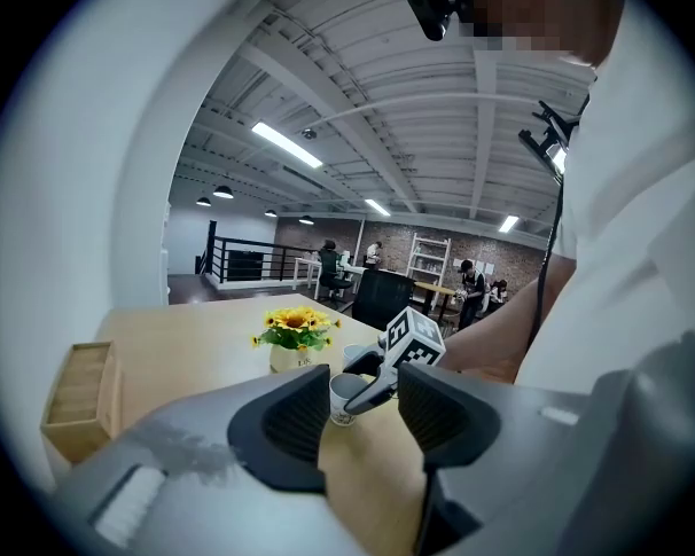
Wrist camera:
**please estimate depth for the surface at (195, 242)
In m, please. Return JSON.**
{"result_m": 4.29}

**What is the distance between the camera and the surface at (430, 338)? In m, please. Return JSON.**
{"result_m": 0.21}

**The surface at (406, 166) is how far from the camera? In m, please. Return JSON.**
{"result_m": 2.78}

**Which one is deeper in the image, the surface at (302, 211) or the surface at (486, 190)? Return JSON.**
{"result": "surface at (302, 211)"}

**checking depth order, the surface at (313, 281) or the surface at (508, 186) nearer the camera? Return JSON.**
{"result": "surface at (508, 186)"}

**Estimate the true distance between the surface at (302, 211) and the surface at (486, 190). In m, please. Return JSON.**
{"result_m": 5.05}

